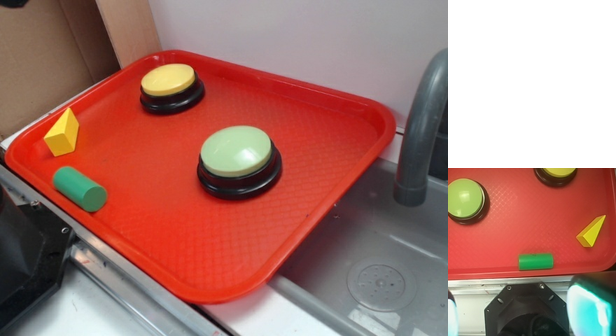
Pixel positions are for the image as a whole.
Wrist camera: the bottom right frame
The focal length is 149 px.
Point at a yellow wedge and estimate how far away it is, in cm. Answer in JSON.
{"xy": [591, 231], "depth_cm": 26.2}
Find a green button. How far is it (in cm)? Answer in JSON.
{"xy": [463, 198], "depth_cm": 25.6}
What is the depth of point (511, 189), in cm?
29.3
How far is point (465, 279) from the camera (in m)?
0.276
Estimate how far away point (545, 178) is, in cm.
27.8
